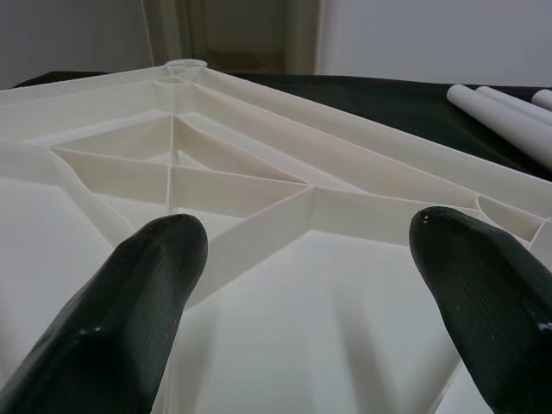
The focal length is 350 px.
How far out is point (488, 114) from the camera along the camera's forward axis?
41.4 centimetres

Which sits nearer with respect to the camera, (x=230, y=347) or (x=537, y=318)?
(x=537, y=318)

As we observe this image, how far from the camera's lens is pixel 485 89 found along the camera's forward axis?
0.465 metres

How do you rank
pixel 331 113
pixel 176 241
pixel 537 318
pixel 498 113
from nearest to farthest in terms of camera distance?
pixel 537 318 < pixel 176 241 < pixel 331 113 < pixel 498 113

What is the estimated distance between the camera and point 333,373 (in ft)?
0.483

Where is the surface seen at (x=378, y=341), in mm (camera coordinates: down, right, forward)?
(61, 44, 158)

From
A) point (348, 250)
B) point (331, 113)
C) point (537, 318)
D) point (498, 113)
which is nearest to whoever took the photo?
point (537, 318)

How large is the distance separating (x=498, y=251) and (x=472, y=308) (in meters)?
0.014

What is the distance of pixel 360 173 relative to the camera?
270 mm

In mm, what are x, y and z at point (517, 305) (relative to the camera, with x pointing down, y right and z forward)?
(18, 42, 62)

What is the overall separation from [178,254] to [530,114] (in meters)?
0.434

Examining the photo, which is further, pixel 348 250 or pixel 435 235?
pixel 348 250

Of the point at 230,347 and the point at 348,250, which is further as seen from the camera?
the point at 348,250

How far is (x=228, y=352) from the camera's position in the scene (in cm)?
15.4

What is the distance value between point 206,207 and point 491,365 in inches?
6.99

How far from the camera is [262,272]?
19.1cm

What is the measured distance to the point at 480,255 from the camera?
0.072 meters

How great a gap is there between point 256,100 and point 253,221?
213 millimetres

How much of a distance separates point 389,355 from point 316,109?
0.227 metres

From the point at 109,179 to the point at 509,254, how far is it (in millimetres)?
220

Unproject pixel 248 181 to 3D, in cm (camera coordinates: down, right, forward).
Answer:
(-1.5, -1.9, 21.4)

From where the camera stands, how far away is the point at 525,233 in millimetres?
200

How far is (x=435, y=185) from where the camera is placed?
22.5 cm
